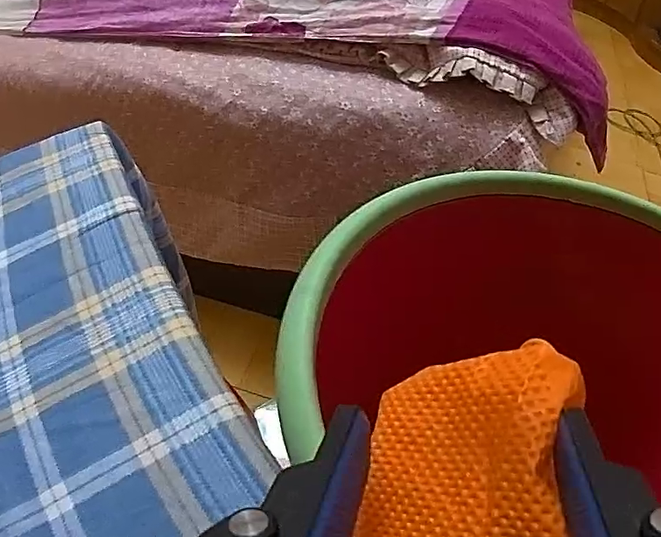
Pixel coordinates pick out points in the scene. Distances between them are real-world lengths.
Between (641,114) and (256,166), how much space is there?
1.540 meters

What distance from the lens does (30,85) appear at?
715 mm

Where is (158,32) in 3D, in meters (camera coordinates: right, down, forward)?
(-0.258, -0.322, 0.680)

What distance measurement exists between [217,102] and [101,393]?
493 millimetres

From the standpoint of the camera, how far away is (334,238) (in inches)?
9.17

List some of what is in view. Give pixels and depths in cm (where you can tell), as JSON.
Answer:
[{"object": "checked table", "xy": [38, 370], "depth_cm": 22.3}, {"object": "orange foam net", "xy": [467, 519]}]

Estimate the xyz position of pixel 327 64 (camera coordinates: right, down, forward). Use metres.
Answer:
(-0.012, -0.247, 0.627)

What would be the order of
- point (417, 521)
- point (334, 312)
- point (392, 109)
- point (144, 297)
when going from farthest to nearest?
point (392, 109), point (144, 297), point (334, 312), point (417, 521)

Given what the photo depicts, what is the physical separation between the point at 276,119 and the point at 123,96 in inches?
9.29

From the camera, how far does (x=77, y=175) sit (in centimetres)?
32.4

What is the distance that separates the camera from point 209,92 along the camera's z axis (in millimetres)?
640

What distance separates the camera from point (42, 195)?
310 millimetres

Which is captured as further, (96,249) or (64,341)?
(96,249)

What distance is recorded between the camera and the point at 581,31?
2130 mm

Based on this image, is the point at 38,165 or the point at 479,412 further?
the point at 38,165

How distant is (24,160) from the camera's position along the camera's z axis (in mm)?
339

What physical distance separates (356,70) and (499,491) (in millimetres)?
589

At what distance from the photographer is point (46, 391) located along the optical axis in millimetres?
215
